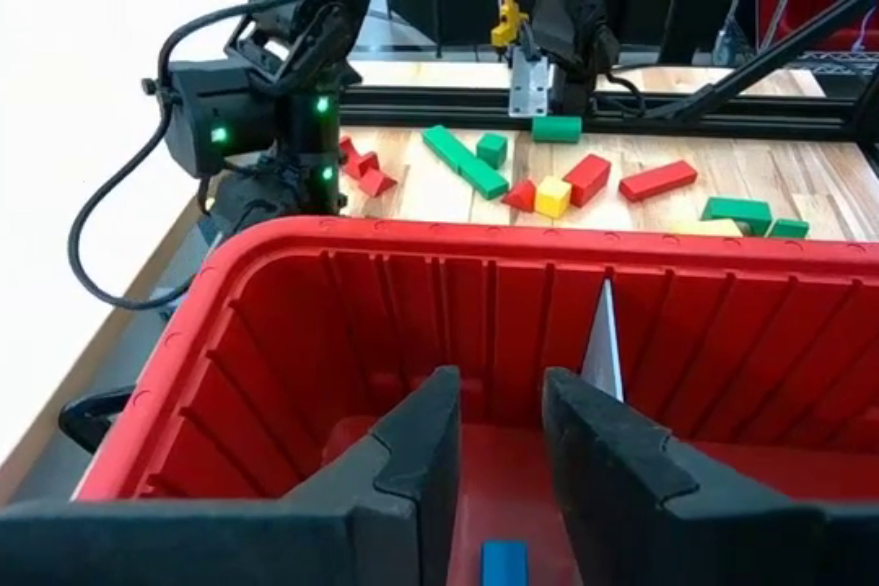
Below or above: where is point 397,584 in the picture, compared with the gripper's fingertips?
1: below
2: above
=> 1
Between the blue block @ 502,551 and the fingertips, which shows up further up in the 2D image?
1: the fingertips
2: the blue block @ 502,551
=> 1
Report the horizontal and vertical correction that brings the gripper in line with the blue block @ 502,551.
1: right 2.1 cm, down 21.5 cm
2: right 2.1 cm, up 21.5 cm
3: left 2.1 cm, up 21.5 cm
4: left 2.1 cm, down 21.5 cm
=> 1
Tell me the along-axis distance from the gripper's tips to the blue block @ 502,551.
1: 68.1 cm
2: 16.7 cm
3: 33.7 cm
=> 2
